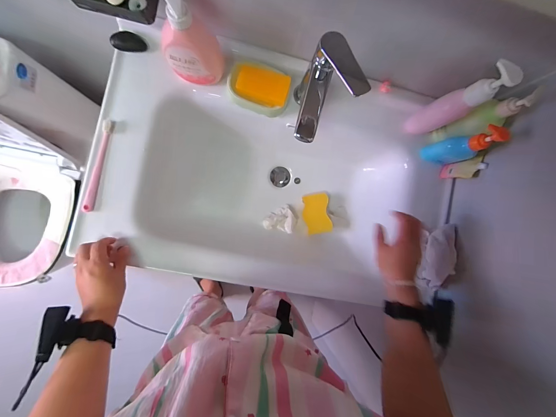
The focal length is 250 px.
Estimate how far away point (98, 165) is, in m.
0.493
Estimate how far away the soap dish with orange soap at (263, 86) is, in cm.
52.2
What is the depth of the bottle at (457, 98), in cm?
48.3
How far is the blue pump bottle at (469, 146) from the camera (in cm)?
51.6
